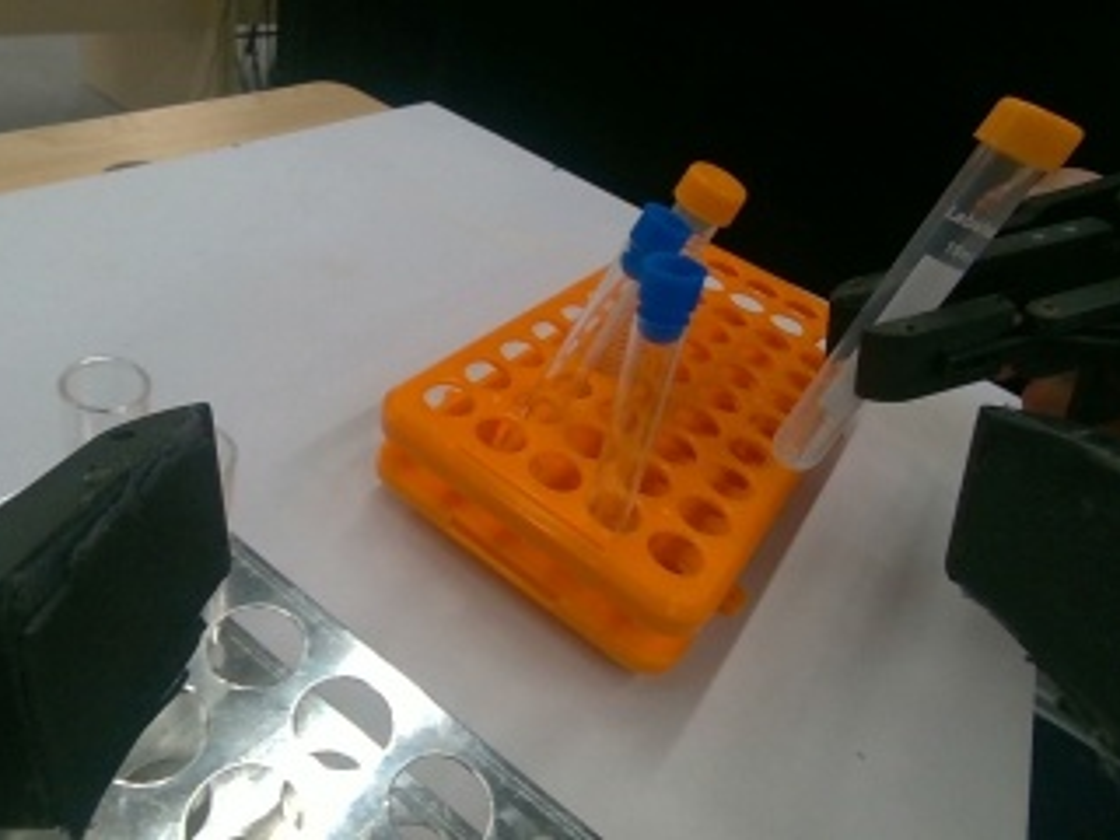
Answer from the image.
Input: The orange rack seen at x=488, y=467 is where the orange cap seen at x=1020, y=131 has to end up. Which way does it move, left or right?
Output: left
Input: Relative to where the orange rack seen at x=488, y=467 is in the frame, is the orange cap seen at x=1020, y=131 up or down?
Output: up
